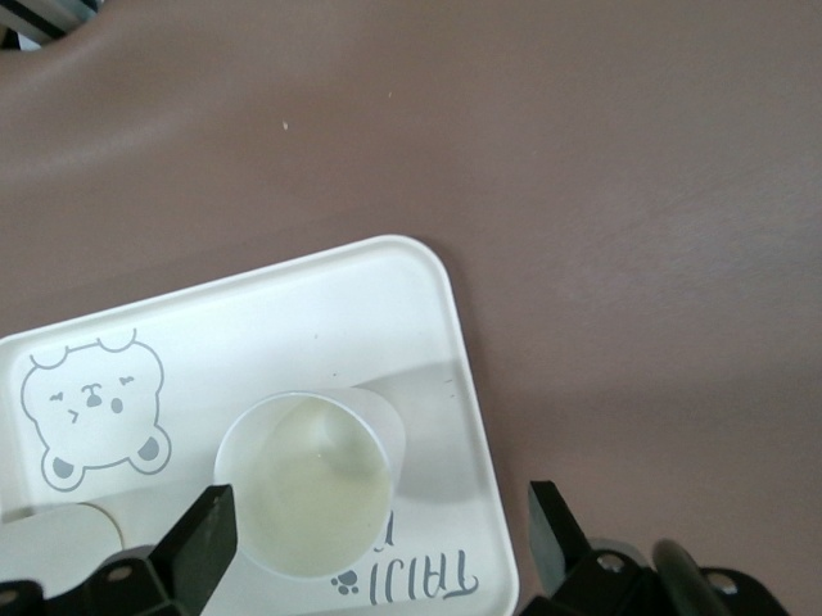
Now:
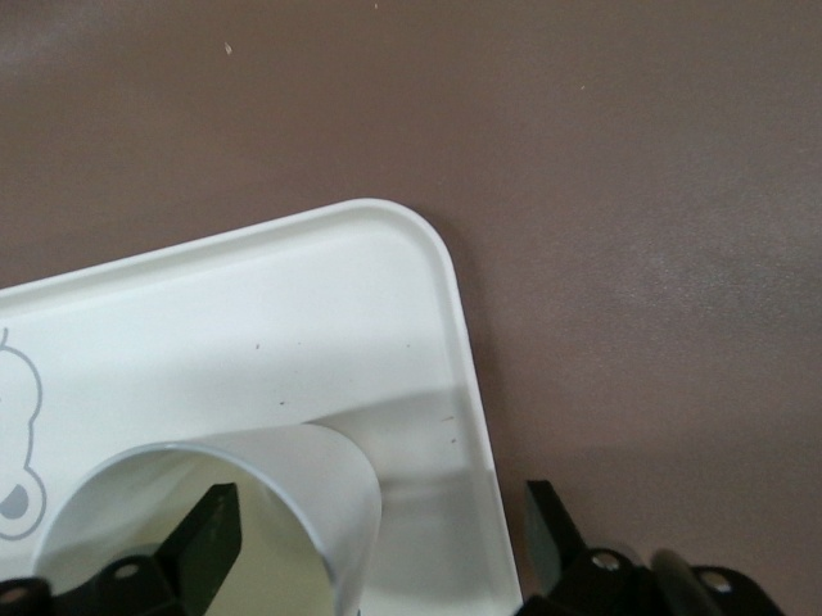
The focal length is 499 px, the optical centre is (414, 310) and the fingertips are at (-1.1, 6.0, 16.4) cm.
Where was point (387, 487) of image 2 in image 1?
[409, 427]
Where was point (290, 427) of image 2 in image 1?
[341, 391]
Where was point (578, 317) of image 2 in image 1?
[534, 310]
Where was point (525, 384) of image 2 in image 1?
[499, 356]
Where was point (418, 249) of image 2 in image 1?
[424, 267]
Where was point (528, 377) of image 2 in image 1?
[501, 352]
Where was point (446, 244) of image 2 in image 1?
[444, 264]
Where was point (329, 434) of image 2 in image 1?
[368, 394]
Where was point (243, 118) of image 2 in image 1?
[298, 176]
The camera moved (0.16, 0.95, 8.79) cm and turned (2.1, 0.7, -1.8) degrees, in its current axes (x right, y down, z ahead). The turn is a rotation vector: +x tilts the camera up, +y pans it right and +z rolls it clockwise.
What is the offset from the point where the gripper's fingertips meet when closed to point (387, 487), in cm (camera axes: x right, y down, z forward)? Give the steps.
Same point in image 1: (409, 427)
Lens distortion: small
Corrected for the turn = (409, 427) rotated by (-2.1, -0.7, 1.8) degrees = (399, 446)
Parallax in y = 446 - 487 = -41 px
Pixels from centre = 446 - 310 = 136 px
Depth = (focal length × move down - pixels from centre × move ahead) / parallax = (499 × 0.95 - 136 × 8.79) / (-41) = (474.05 - 1195.44) / (-41) = -721.39 / (-41) = 17.6 cm
Right of the camera = (x - centre x) × depth / focal length = (387 - 414) × 17.6 / 499 = -1.0 cm
Down from the camera = (y - centre y) × depth / focal length = (487 - 310) × 17.6 / 499 = 6.2 cm
Offset = (right, down, depth) - fingertips = (-1.0, 6.2, 17.6) - (-1.1, 6.0, 16.4) = (0.1, 0.2, 1.2) cm
Between the fingers? maybe
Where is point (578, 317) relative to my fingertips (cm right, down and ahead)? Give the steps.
Same point in image 1: (534, 310)
Lens distortion: small
Corrected for the turn = (534, 310) rotated by (-2.1, -0.7, 1.8) degrees = (527, 332)
Parallax in x = 527 - 578 = -51 px
Pixels from centre = 527 - 414 = 113 px
Depth = (focal length × move right - pixels from centre × move ahead) / parallax = (499 × 0.16 - 113 × 8.79) / (-51) = (79.84 - 993.27) / (-51) = -913.43 / (-51) = 17.9 cm
Right of the camera = (x - centre x) × depth / focal length = (578 - 414) × 17.9 / 499 = 5.9 cm
Down from the camera = (y - centre y) × depth / focal length = (317 - 310) × 17.9 / 499 = 0.3 cm
Offset = (right, down, depth) - fingertips = (5.9, 0.3, 17.9) - (-1.1, 6.0, 16.4) = (7.0, -5.7, 1.5) cm
Between the fingers? no
